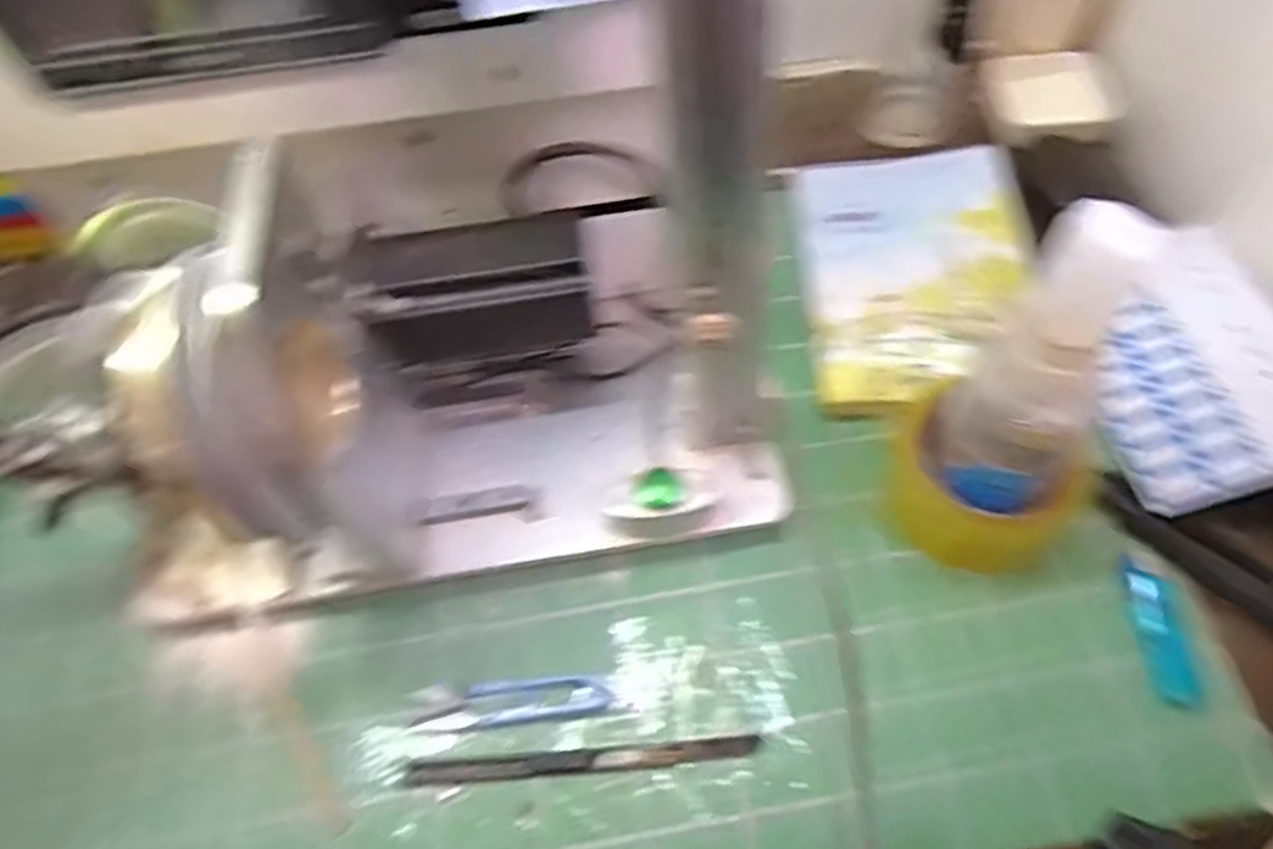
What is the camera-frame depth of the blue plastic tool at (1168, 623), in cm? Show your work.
Edge pixels: (1136, 557), (1186, 711)
True size across the view ≈ 8.4 cm
Size in pixels = sqrt((1186 - 1136)^2 + (711 - 557)^2) = 162 px
Focal length ≈ 820 px
Distance = focal length * true size / size in pixels = 820 * 8.4 / 162 = 42.5 cm
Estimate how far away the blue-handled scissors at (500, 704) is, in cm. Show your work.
Edge pixels: (412, 717), (615, 693)
True size across the view ≈ 10.4 cm
Size in pixels = sqrt((615 - 412)^2 + (717 - 693)^2) = 204 px
Distance = focal length * true size / size in pixels = 820 * 10.4 / 204 = 41.8 cm
